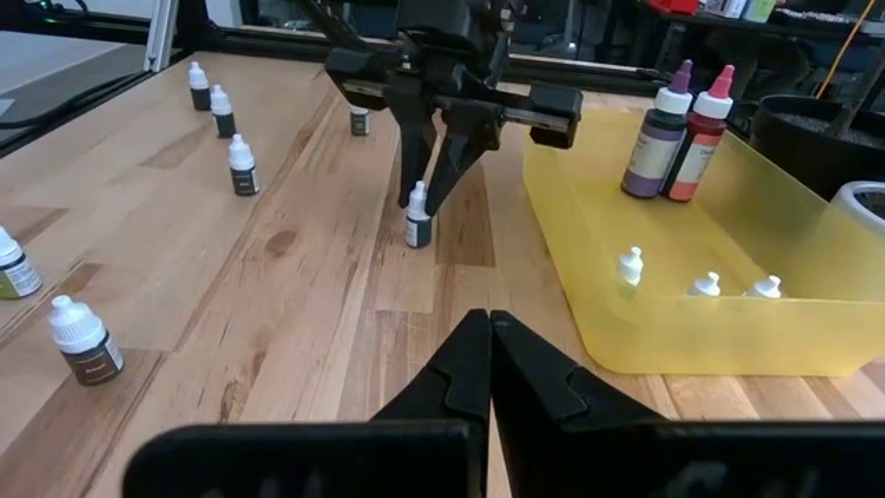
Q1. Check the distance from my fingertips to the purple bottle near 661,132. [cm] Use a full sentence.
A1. Right now, the purple bottle near 661,132 is 35.9 cm from the gripper tips.

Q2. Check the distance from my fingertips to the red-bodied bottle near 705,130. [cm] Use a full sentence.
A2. Right now, the red-bodied bottle near 705,130 is 37.8 cm from the gripper tips.

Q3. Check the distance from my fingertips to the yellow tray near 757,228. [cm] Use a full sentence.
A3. Right now, the yellow tray near 757,228 is 35.6 cm from the gripper tips.

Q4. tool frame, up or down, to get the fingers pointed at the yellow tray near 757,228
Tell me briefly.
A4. It's down.

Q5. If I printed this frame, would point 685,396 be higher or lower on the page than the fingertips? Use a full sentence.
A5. Point 685,396 is lower in the frame.

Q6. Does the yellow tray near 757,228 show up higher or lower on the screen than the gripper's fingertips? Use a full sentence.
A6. The yellow tray near 757,228 is higher in the image.

